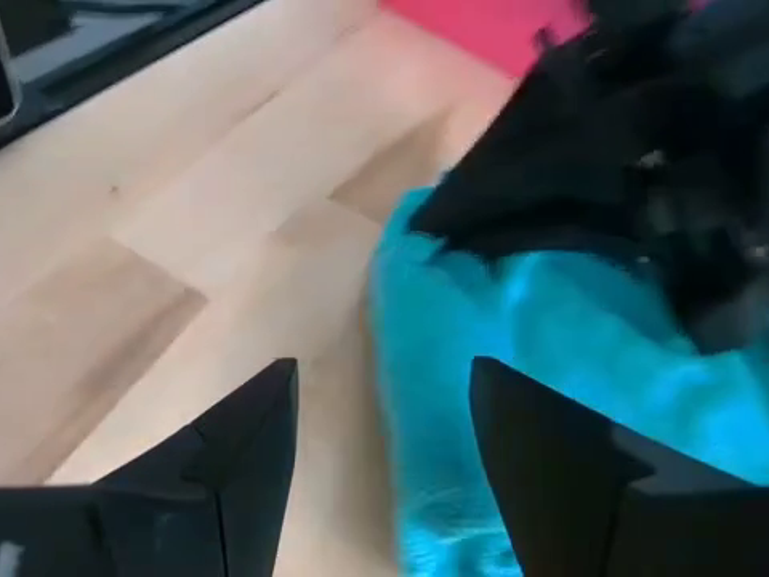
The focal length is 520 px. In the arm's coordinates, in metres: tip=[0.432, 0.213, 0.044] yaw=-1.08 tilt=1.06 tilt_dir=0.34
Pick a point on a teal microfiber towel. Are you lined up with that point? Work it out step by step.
Teal microfiber towel: at (548, 311)
Spot straight below the gripper: (331, 467)
Offset right in the image ≈ 0.074 m
Offset up in the image ≈ 0.057 m
Image right, in the arm's axes = (cos(yaw), sin(yaw)) = (cos(-1.08), sin(-1.08)) = (0.471, -0.882)
Image up, in the arm's axes = (-sin(yaw), cos(yaw)) = (0.882, 0.471)
Move = offset right × image right + offset up × image up = 0.074 × (0.471, -0.882) + 0.057 × (0.882, 0.471) = (0.085, -0.038) m
Target = tip + move = (0.432, 0.213) + (0.085, -0.038) = (0.517, 0.175) m
Length of the move = √(0.085² + (-0.038)²) = 0.093 m
Lined up (within 0.02 m)? 0.093 ≥ 0.02, so no
